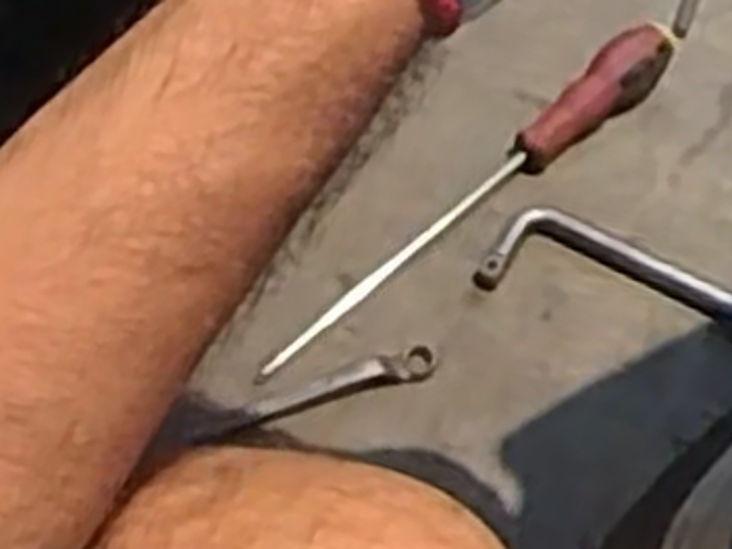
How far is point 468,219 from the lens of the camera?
2.819 ft

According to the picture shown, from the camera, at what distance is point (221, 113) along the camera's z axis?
0.27 metres

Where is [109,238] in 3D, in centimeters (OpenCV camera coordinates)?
(-4.6, -0.7, 26.9)

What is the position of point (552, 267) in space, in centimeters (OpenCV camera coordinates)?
(10.3, -0.4, 84.9)

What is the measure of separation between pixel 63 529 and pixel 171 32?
0.312 feet

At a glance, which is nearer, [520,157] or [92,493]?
[92,493]

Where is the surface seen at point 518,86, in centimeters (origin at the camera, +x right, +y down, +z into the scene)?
(9.2, -11.3, 91.1)

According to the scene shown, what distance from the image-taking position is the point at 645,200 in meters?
0.87

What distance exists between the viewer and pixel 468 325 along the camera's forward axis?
2.687 feet

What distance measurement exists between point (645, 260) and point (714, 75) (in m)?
0.14

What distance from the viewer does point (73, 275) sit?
0.884ft

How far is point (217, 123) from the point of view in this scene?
0.27 m

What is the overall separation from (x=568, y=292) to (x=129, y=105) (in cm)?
58.9

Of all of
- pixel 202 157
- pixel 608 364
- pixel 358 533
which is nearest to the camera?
pixel 202 157

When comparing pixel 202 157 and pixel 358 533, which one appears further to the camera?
pixel 358 533

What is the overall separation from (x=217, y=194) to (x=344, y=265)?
575 mm

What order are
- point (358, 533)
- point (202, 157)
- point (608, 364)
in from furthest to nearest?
point (608, 364)
point (358, 533)
point (202, 157)

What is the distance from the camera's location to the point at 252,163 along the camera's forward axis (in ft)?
0.89

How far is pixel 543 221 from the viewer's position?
33.76 inches

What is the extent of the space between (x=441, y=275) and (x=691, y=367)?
5.51 inches

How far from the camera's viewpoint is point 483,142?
89.2cm

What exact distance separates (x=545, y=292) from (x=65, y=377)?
0.59 meters

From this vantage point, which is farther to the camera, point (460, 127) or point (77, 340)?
point (460, 127)
